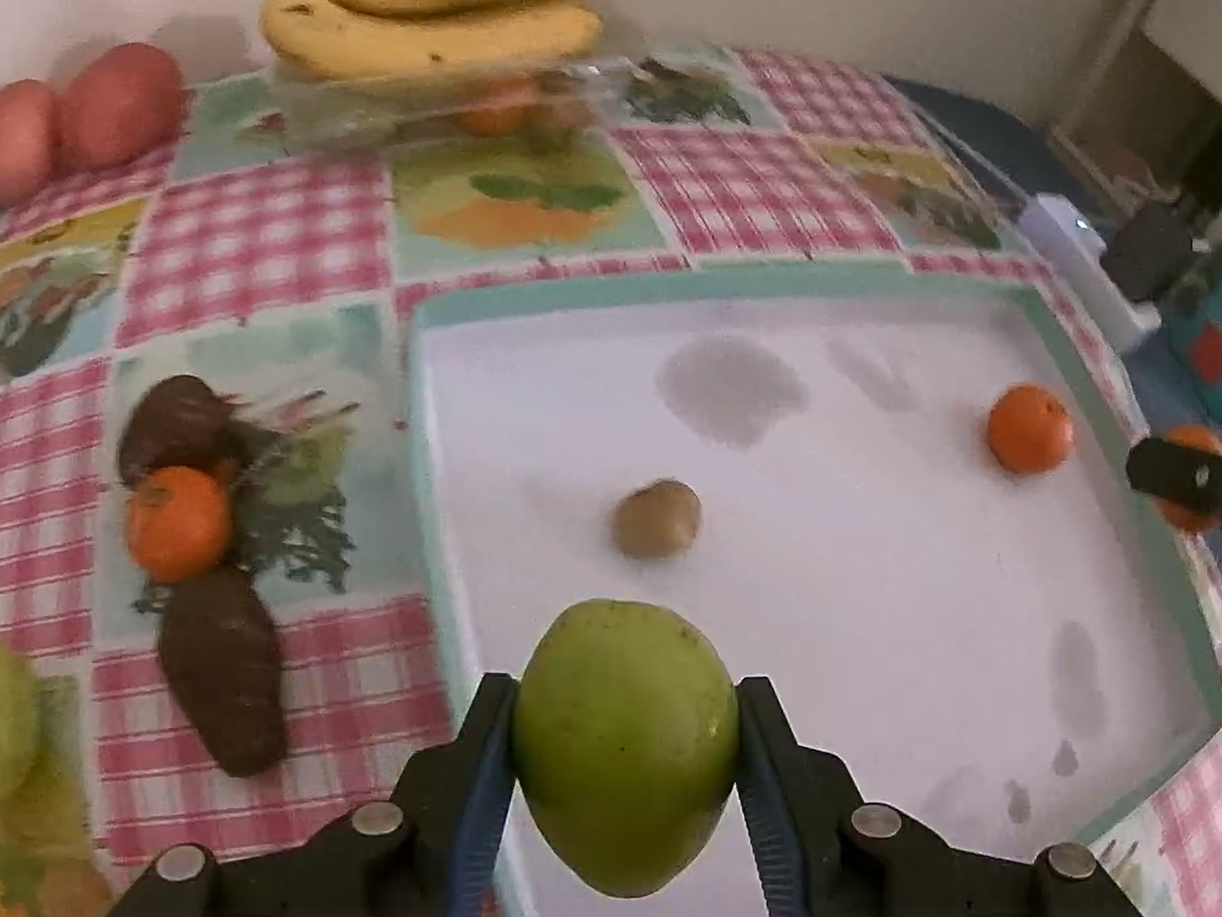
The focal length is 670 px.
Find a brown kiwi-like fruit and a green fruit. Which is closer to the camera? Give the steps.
Brown kiwi-like fruit: at (658, 522), depth ≈ 19.6 cm
Green fruit: at (627, 715), depth ≈ 9.5 cm
Comparison: 9.5 < 19.6
Closer: green fruit
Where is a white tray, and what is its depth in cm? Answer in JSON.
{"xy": [955, 626], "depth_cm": 21.8}
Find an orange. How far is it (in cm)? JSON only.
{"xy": [177, 512], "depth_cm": 16.6}
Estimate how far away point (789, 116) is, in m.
0.372
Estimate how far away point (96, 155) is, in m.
0.251
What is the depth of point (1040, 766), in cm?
19.9
